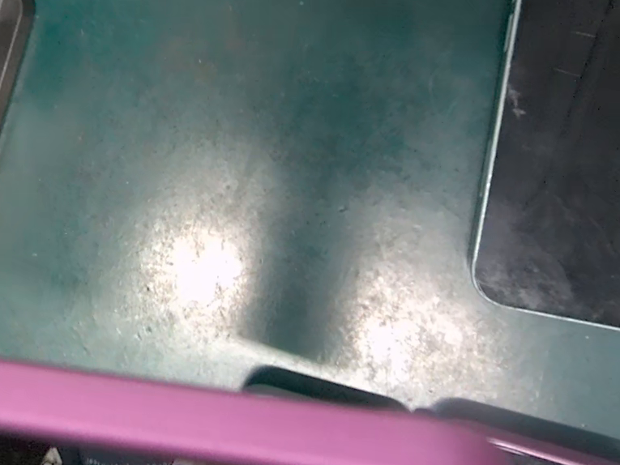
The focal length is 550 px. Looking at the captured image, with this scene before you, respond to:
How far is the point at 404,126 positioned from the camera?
19.8 cm

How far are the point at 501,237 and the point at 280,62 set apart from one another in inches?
3.65

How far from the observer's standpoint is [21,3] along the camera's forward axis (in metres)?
0.186

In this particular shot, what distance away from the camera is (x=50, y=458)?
3.39 inches

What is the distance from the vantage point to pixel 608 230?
0.660 ft

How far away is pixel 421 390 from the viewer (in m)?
0.231

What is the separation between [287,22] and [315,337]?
0.114m

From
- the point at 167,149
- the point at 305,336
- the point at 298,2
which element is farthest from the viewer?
the point at 305,336

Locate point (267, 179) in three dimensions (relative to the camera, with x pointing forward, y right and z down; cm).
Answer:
(20.9, -1.7, -1.9)

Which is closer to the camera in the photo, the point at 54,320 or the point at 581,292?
the point at 581,292

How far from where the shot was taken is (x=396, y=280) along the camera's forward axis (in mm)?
217

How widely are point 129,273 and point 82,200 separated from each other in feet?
0.116

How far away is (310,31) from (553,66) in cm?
7.6

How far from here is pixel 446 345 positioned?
0.224 metres

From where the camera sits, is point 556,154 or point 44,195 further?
point 44,195

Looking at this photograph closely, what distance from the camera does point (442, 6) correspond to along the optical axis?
18.4 cm

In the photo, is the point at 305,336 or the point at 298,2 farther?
the point at 305,336

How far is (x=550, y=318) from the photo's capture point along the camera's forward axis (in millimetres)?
216

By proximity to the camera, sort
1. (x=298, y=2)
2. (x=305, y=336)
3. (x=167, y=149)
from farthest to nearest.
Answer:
1. (x=305, y=336)
2. (x=167, y=149)
3. (x=298, y=2)

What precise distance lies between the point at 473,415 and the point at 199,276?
0.363 feet

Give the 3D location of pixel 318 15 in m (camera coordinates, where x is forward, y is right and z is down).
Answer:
(0.187, 0.003, -0.071)

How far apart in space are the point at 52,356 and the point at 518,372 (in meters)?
0.191

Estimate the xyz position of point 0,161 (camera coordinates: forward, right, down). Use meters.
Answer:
(0.218, -0.135, -0.028)
